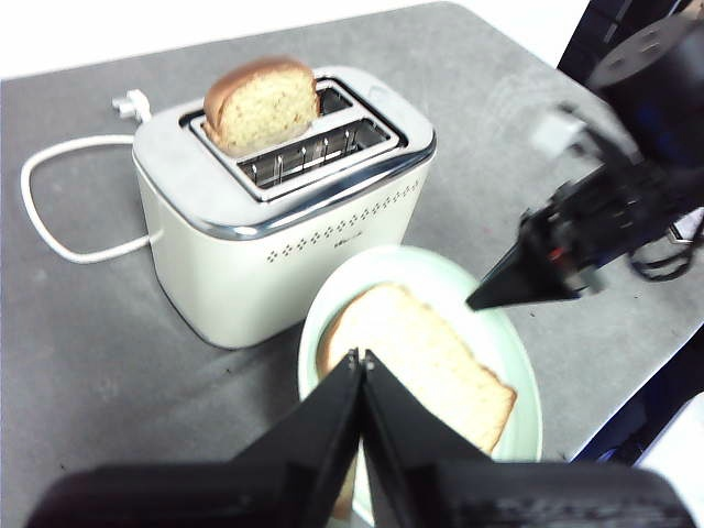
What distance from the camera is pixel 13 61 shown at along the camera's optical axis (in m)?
0.668

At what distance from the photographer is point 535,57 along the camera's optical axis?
3.309 feet

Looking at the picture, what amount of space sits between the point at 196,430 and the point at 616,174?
0.383m

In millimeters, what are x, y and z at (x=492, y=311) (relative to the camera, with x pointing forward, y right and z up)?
(403, 106, -38)

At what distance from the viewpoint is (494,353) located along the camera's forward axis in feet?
1.324

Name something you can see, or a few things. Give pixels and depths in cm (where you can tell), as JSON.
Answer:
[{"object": "plate", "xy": [518, 363], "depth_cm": 39.6}, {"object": "white cord", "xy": [32, 213]}, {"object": "bread", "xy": [425, 370], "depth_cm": 36.2}]

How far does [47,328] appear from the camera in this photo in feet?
1.542

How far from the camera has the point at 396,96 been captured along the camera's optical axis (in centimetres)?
49.0

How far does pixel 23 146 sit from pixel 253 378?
42.0 cm

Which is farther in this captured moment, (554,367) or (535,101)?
(535,101)

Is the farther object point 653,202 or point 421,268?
point 421,268

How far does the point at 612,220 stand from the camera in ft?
1.048

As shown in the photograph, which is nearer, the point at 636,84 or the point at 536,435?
the point at 636,84

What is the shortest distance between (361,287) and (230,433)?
0.592ft

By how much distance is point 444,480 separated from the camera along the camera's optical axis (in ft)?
0.180

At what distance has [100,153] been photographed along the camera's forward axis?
0.627 m

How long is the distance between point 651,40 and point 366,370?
0.265 metres

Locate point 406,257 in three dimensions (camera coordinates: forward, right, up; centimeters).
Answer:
(40.9, 3.8, 0.6)
